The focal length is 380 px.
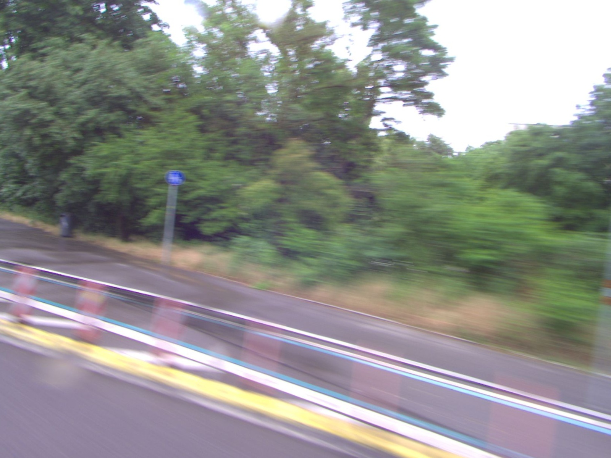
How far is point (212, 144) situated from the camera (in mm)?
13846

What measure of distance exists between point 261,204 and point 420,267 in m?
4.35

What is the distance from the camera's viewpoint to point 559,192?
63.4ft

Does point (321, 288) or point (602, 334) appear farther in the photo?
point (321, 288)

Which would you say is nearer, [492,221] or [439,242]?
[492,221]

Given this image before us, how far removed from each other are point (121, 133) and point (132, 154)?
10.6 feet

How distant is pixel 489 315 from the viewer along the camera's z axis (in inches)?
264

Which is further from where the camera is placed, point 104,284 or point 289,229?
point 289,229

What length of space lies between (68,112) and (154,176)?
422cm

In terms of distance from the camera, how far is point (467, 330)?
6.62 m

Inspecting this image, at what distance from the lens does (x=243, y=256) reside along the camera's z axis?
34.3ft

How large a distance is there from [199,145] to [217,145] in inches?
54.6

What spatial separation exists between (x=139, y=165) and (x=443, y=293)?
31.3 feet

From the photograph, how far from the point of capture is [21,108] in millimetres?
11582

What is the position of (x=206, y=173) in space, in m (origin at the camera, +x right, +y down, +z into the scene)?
(-3.03, -1.62, 11.35)

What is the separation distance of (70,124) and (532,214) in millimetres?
14439

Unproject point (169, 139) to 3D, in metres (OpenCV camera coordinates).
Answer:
(-4.35, -2.75, 11.92)

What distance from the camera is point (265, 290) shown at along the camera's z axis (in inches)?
356

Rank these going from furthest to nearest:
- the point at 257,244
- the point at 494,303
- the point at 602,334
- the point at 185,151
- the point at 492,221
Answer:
the point at 185,151, the point at 257,244, the point at 492,221, the point at 494,303, the point at 602,334

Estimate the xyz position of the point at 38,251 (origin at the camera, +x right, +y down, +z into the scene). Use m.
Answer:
(-7.83, 0.63, 10.67)

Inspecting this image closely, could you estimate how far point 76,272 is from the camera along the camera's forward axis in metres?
8.40

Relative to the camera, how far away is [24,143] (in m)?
12.3

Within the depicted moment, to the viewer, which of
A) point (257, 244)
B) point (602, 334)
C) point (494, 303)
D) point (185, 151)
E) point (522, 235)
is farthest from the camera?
point (185, 151)
